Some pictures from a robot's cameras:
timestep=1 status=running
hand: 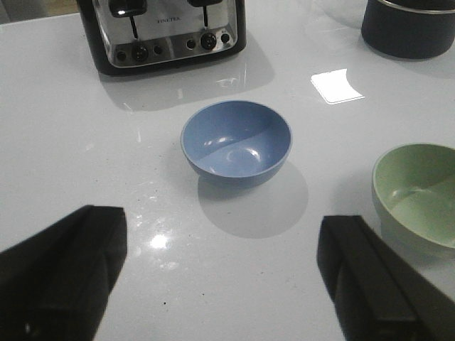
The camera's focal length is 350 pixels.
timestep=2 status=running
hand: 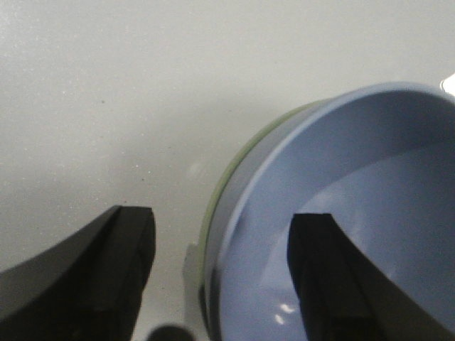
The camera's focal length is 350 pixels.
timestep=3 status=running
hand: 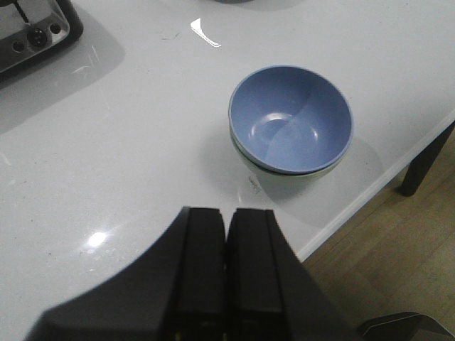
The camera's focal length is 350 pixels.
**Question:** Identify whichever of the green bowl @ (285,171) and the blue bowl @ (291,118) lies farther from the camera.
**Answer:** The blue bowl.

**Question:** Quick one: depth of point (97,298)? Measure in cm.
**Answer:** 6.7 cm.

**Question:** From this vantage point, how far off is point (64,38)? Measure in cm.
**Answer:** 55.7 cm.

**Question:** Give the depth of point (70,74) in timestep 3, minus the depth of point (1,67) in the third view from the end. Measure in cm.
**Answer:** -10.2 cm.

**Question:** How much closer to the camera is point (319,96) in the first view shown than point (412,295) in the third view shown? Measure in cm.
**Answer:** 46.0 cm.

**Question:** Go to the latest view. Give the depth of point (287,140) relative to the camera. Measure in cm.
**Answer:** 42.0 cm.

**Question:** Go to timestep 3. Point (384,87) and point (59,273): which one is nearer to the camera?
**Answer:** Point (59,273).

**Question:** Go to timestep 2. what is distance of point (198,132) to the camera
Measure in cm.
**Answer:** 19.1 cm.

